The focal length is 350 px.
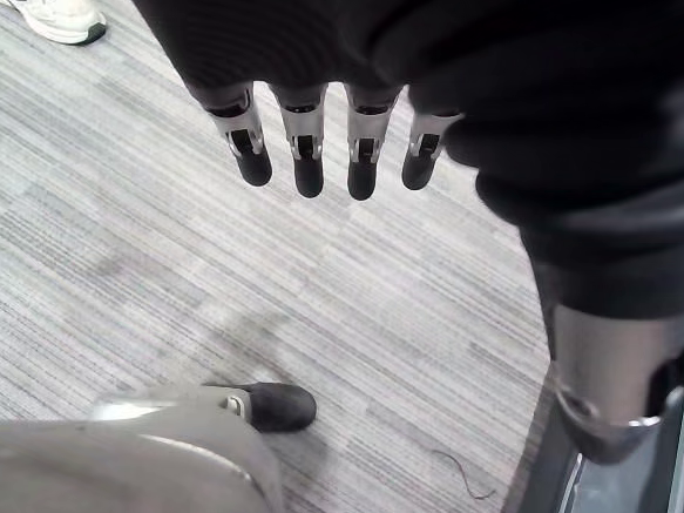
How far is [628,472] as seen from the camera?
454 millimetres

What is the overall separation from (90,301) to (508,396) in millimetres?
670

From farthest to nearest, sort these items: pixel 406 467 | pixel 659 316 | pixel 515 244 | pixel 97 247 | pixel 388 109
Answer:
pixel 515 244, pixel 97 247, pixel 406 467, pixel 388 109, pixel 659 316

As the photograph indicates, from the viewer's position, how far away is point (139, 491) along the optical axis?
12.5 cm

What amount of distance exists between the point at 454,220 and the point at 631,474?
0.457 metres

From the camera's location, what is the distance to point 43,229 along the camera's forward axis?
566 millimetres

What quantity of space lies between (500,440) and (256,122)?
60.1 cm

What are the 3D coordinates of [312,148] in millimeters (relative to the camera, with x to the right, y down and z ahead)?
(-12, -46, 155)

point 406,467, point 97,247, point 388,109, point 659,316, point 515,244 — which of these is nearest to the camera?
point 659,316

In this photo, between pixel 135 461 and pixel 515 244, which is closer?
pixel 135 461

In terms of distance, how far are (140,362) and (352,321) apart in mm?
321

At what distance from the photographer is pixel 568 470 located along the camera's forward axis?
0.453 m

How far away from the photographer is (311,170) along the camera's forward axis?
6.62 inches

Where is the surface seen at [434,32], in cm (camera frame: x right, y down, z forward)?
(1.5, -3.5, 5.8)

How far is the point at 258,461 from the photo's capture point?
8.92 inches

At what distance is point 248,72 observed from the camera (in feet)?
0.298

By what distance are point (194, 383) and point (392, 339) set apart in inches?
12.20

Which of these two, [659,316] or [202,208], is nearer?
[659,316]

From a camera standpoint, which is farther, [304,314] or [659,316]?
[304,314]

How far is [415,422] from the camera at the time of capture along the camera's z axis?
53.8 centimetres

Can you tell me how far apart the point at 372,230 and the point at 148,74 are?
0.506m

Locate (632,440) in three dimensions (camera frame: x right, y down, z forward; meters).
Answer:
(0.066, 0.042, 0.077)

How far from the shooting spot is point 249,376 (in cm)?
53.2
